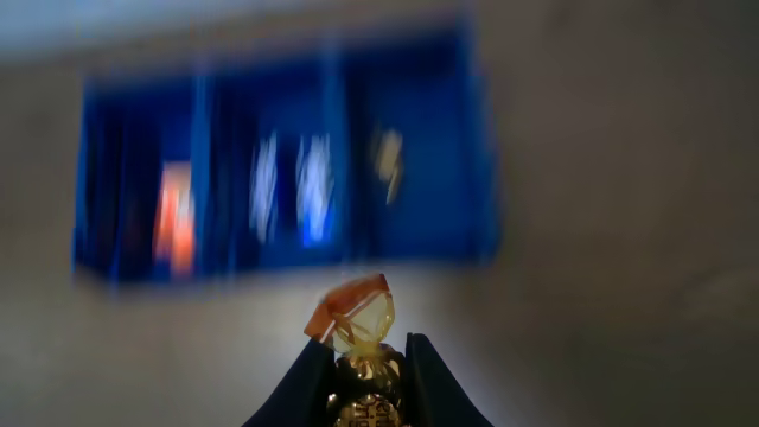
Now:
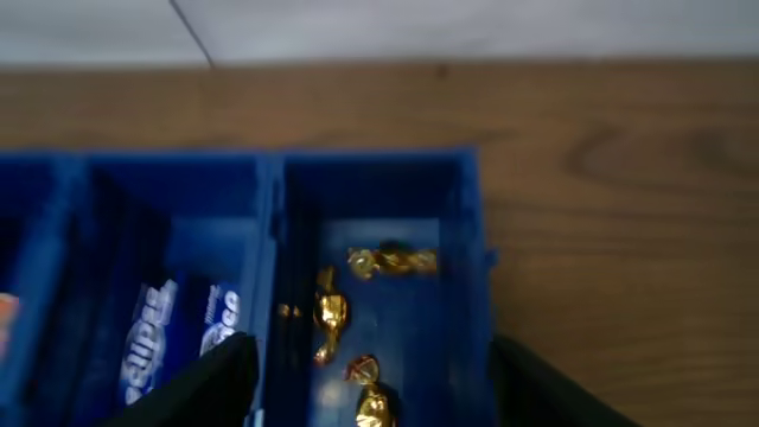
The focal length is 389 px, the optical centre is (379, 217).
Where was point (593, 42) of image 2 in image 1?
out of view
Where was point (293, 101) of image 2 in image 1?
out of view
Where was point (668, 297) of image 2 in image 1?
[669, 49]
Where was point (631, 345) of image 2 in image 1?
[635, 88]
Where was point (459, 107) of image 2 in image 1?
out of view
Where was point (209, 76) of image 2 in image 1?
out of view
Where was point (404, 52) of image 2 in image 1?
out of view
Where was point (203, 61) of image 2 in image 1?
out of view
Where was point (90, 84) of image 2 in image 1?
out of view
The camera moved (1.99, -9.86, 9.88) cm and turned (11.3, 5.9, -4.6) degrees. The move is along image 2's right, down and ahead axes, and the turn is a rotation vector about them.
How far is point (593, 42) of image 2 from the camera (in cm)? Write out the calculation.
In image 1: out of view, so can't triangulate
Estimated depth ≈ 27.5 cm
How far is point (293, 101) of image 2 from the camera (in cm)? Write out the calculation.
In image 1: out of view, so can't triangulate
Estimated depth ≈ 28.7 cm
